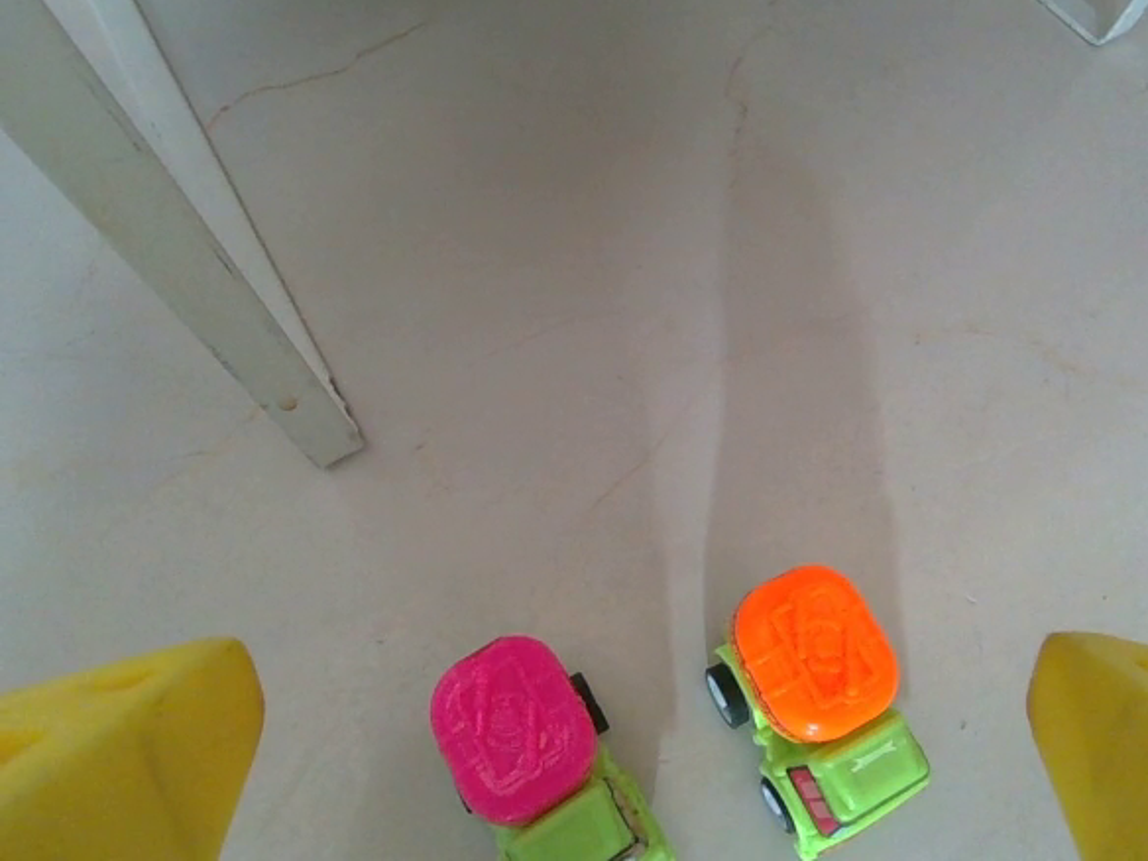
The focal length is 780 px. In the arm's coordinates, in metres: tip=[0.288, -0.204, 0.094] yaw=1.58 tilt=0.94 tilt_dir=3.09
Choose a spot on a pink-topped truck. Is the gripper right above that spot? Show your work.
Pink-topped truck: at (521, 734)
Going straight down, the gripper lands at: (615, 727)
Gap right in the image ≈ -0.017 m
Gap up in the image ≈ -0.004 m
Image right, in the arm's axes = (cos(yaw), sin(yaw)) = (cos(1.58), sin(1.58)) = (-0.009, 1.000)
Image up, in the arm's axes = (-sin(yaw), cos(yaw)) = (-1.000, -0.009)
Move = gap right * image right + gap up * image up = -0.017 * (-0.009, 1.000) + (-0.004) * (-1.000, -0.009) = (0.004, -0.017) m
Goal = tip + move = (0.288, -0.204) + (0.004, -0.017) = (0.292, -0.221) m
Length of the move = sqrt(0.004^2 + (-0.017)^2) = 0.017 m
Lined up (within 0.02 m)? 0.017 < 0.02, so yes
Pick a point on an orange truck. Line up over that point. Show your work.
Orange truck: at (816, 675)
Going straight down, the gripper lands at: (615, 727)
Gap right in the image ≈ 0.034 m
Gap up in the image ≈ 0.006 m
Image right, in the arm's axes = (cos(yaw), sin(yaw)) = (cos(1.58), sin(1.58)) = (-0.009, 1.000)
Image up, in the arm's axes = (-sin(yaw), cos(yaw)) = (-1.000, -0.009)
Move = gap right * image right + gap up * image up = 0.034 * (-0.009, 1.000) + 0.006 * (-1.000, -0.009) = (-0.006, 0.034) m
Goal = tip + move = (0.288, -0.204) + (-0.006, 0.034) = (0.282, -0.170) m
Length of the move = sqrt((-0.006)^2 + 0.034^2) = 0.035 m
Already lined up (within 0.02 m)? 0.035 >= 0.02, so no
